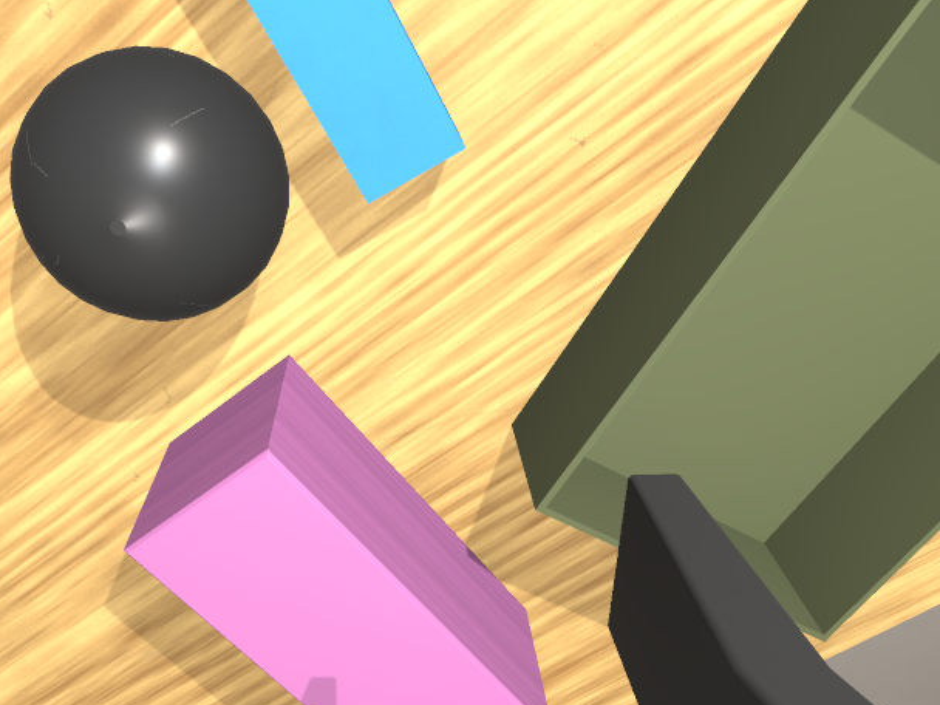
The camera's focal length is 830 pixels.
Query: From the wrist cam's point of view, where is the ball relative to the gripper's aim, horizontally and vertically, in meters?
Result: 0.037 to the left, 0.024 up
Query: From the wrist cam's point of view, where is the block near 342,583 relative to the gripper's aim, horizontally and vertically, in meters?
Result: 0.001 to the right, 0.090 down
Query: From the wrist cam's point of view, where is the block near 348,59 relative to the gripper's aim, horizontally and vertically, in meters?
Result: 0.005 to the right, 0.047 up
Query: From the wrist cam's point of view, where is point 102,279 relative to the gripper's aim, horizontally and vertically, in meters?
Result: 0.050 to the left, 0.002 up
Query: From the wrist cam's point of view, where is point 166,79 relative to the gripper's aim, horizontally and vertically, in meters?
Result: 0.035 to the left, 0.044 up
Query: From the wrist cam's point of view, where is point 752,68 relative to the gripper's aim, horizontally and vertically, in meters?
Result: 0.115 to the right, 0.043 up
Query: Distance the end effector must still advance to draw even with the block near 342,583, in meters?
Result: 0.109
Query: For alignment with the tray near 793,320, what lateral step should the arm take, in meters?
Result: 0.141 to the right
